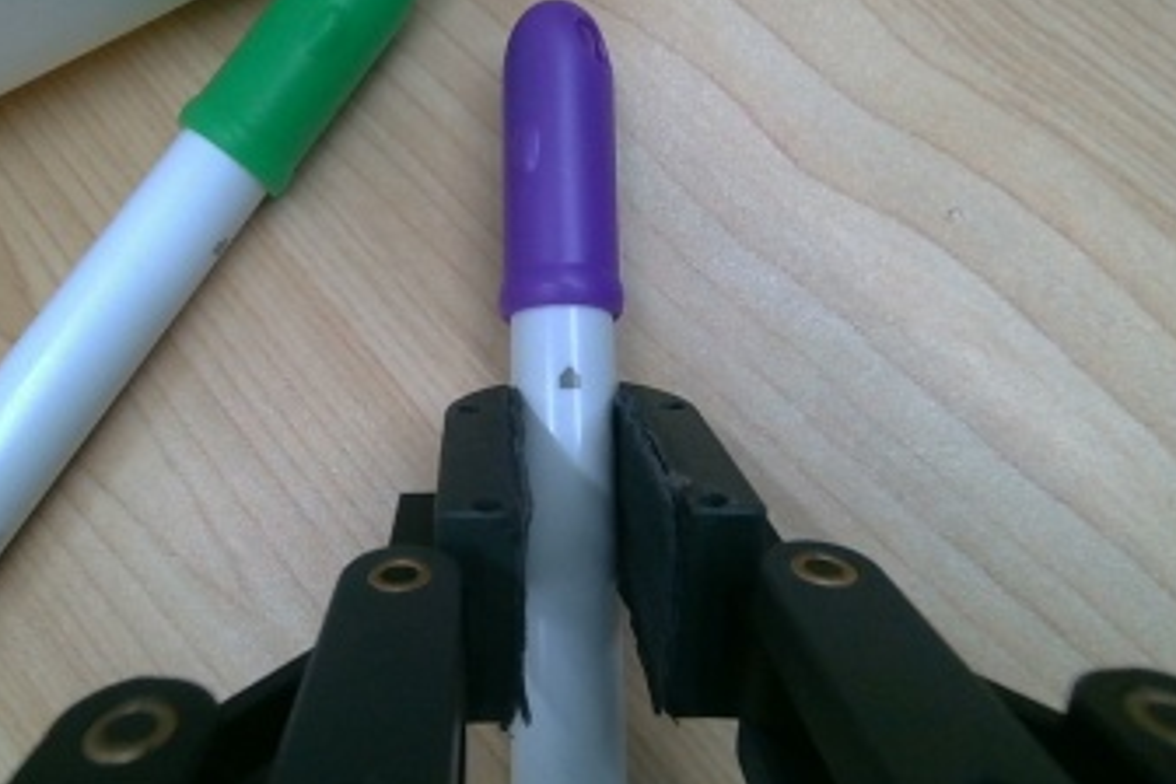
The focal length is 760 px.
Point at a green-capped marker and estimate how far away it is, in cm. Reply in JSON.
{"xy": [113, 309], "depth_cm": 10.4}
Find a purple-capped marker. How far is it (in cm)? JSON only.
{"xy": [558, 187], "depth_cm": 8.6}
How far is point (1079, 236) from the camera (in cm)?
11.4
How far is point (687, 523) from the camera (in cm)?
6.8
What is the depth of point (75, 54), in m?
0.11
